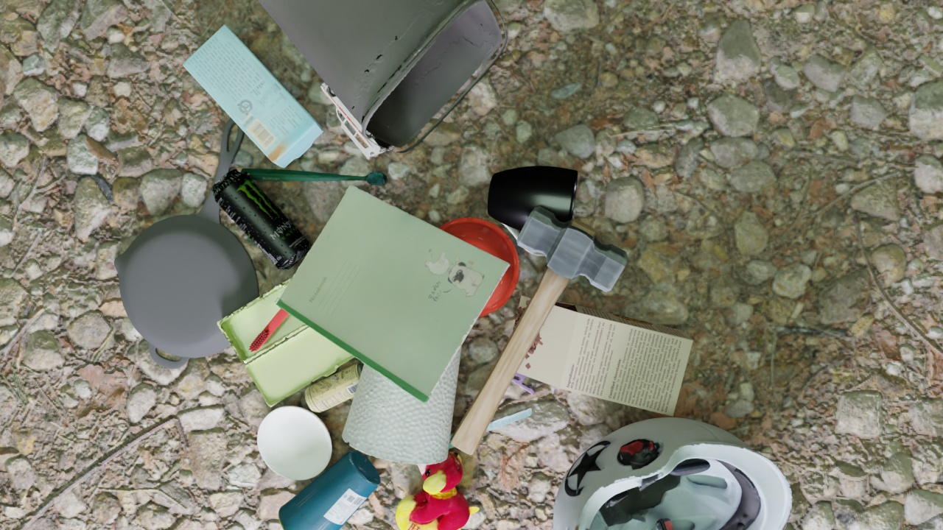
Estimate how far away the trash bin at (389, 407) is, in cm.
83.5
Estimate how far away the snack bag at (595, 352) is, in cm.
83.4
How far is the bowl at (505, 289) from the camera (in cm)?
85.3
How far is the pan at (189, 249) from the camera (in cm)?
89.6
